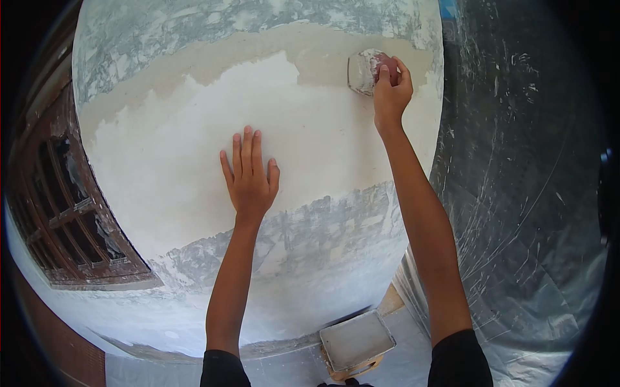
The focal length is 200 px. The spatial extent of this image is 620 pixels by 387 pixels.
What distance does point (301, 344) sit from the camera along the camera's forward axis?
112.0 centimetres

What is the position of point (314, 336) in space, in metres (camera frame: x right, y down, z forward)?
(0.030, 0.912, 1.075)

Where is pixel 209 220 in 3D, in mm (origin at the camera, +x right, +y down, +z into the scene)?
(-218, 49, 392)

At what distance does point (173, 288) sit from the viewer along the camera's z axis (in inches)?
18.58

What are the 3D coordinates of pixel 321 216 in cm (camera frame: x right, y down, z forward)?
(2.8, 4.4, 49.4)

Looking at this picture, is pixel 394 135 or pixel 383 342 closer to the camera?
pixel 394 135

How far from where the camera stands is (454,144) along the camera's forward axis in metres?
0.49

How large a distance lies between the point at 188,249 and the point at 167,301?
1.042 ft

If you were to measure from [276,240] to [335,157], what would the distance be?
250 mm

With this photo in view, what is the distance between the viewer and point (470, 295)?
22.39 inches

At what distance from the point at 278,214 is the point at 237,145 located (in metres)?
0.19

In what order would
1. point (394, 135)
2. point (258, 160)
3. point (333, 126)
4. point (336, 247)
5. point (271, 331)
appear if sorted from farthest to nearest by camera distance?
1. point (271, 331)
2. point (336, 247)
3. point (333, 126)
4. point (258, 160)
5. point (394, 135)

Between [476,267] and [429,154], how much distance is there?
48.3cm

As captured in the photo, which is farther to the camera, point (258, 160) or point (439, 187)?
point (439, 187)

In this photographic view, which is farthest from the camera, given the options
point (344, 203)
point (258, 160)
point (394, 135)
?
point (344, 203)

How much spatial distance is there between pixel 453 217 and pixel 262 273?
70.7 cm

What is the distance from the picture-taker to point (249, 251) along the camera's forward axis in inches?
14.33

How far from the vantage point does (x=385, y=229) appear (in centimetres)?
61.4

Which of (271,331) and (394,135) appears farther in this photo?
(271,331)

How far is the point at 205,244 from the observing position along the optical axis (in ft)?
1.40

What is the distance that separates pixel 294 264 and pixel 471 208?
2.031ft

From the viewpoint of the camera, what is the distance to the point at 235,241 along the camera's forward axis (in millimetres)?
361

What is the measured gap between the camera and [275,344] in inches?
38.71
